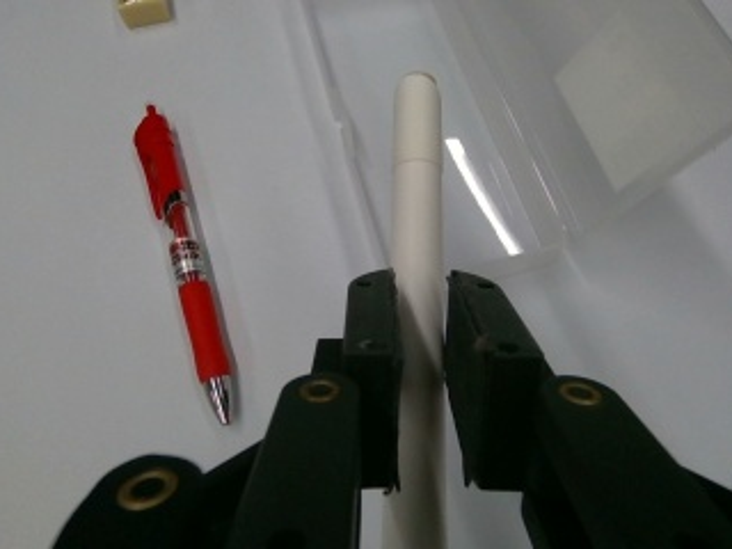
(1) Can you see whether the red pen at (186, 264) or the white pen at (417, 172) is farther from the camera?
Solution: red pen
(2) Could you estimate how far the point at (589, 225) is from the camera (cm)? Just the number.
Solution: 21
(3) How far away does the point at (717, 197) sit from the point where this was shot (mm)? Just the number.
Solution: 212
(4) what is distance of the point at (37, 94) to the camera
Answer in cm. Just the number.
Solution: 24
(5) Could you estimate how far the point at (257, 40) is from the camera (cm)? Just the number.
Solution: 25
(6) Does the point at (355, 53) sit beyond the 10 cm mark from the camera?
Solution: Yes
